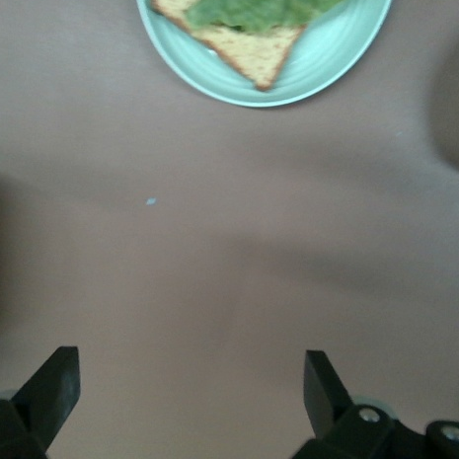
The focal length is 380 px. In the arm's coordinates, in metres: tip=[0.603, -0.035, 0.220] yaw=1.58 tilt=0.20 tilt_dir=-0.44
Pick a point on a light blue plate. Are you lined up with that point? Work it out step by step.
Light blue plate: at (337, 38)
Spot straight below the gripper: (225, 230)
Gap right in the image ≈ 0.096 m
Gap up in the image ≈ 0.167 m
Image right, in the arm's axes = (cos(yaw), sin(yaw)) = (cos(1.58), sin(1.58)) = (-0.009, 1.000)
Image up, in the arm's axes = (-sin(yaw), cos(yaw)) = (-1.000, -0.009)
Move = gap right * image right + gap up * image up = 0.096 * (-0.009, 1.000) + 0.167 * (-1.000, -0.009) = (-0.168, 0.094) m
New position = tip + move = (0.603, -0.035) + (-0.168, 0.094) = (0.435, 0.059) m
Length of the move = sqrt((-0.168)^2 + 0.094^2) = 0.193 m
Lined up (within 0.02 m)? 0.193 >= 0.02, so no
